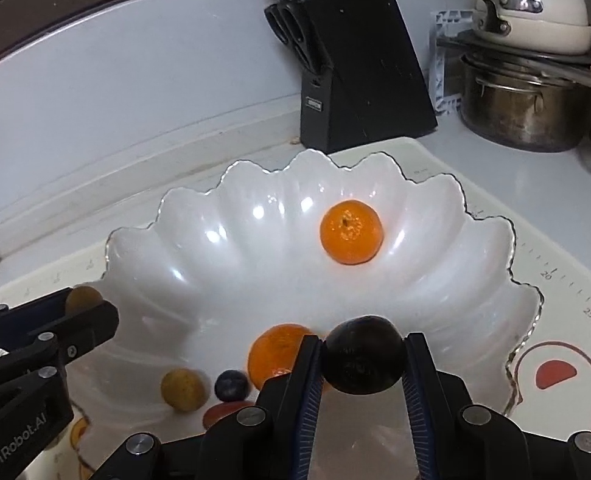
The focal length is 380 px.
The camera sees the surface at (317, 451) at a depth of 18 cm.
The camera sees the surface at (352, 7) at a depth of 34 cm.
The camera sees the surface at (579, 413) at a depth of 16 cm.
